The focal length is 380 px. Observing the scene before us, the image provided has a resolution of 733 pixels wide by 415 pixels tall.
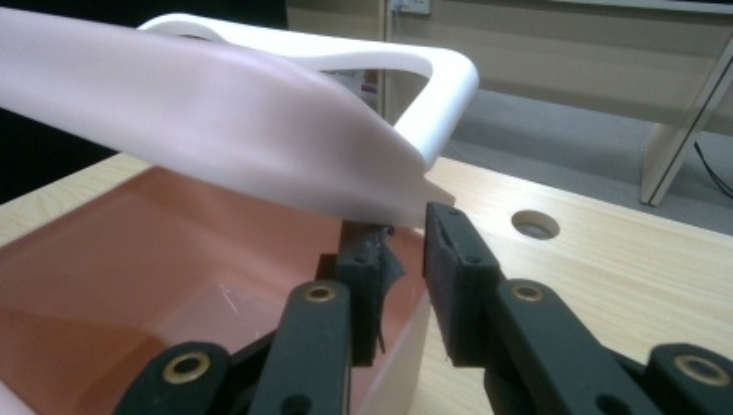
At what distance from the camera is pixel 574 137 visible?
5.997 feet

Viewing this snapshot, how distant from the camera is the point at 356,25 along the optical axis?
159.7 centimetres

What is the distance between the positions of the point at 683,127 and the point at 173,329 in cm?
157.3

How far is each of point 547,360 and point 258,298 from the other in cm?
30.0

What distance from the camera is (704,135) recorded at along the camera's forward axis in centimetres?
157.1

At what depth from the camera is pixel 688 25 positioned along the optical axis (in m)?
1.095

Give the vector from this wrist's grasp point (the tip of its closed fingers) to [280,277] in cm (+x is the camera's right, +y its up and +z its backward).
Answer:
(-8.0, -5.2, -20.3)

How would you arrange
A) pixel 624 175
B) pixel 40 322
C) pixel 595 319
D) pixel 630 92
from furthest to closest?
pixel 624 175 > pixel 630 92 > pixel 595 319 > pixel 40 322

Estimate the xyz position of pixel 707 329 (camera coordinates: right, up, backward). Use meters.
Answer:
(0.276, -0.099, -0.302)

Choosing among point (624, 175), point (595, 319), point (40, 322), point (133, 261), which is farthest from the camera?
point (624, 175)

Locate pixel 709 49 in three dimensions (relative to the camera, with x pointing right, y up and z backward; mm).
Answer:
(1009, 465, -1100)

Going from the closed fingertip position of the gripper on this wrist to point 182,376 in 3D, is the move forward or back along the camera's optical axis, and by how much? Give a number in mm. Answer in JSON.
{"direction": "back", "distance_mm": 59}

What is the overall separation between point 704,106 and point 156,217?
5.015 feet

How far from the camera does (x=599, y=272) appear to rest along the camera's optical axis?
351mm

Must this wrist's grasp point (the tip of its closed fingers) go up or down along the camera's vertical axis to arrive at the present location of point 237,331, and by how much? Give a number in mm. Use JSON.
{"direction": "down", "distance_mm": 92}

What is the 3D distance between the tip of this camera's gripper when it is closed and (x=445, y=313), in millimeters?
37

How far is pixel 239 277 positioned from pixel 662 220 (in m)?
0.448

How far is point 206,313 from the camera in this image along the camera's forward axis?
0.311 metres

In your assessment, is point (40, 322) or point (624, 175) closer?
point (40, 322)

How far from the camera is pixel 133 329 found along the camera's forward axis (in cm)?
28.8

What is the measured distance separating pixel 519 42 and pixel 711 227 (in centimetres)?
90.8

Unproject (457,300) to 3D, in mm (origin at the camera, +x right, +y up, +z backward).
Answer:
(18, -18, -74)

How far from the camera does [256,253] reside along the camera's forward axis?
31.4 centimetres

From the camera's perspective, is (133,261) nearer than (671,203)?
Yes

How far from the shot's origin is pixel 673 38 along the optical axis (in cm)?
112.8

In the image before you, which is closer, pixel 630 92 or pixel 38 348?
pixel 38 348

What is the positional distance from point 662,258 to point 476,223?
7.05 inches
